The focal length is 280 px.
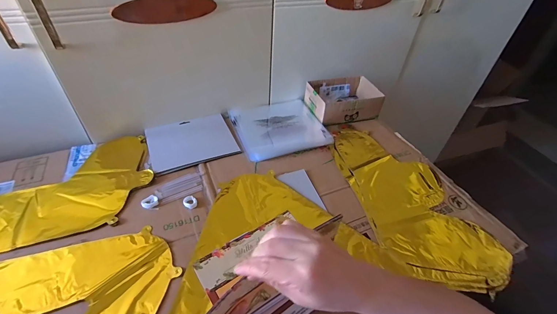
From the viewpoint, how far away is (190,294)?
430mm

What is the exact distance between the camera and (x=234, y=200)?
1.842ft

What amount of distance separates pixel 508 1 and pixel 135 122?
4.327 ft

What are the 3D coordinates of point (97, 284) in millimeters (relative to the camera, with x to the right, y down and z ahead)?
(-280, 197, 433)

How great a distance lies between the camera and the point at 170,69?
2.113 feet

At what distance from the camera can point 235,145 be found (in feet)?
2.242

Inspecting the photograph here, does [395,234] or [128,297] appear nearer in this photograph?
[128,297]

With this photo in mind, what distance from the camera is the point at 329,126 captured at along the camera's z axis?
0.795 metres

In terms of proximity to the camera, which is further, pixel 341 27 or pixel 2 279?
pixel 341 27

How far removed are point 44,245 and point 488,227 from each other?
831 mm

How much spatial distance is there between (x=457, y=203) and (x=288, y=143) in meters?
0.401

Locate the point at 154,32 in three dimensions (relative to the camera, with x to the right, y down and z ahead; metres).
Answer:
(-0.258, -0.257, 0.581)

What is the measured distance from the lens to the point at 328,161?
0.668 metres

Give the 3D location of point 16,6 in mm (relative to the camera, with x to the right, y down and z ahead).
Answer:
(-453, -260, 485)

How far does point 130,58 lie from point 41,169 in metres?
0.306

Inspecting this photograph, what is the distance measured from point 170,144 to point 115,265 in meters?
0.298

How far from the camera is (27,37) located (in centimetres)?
51.9

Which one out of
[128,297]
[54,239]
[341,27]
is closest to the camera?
[128,297]

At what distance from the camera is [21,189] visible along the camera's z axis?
0.564 m

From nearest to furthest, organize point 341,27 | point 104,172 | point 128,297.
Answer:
point 128,297
point 104,172
point 341,27

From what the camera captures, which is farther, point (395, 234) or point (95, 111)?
point (95, 111)

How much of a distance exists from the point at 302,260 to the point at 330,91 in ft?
2.234

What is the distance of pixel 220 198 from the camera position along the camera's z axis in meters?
0.564
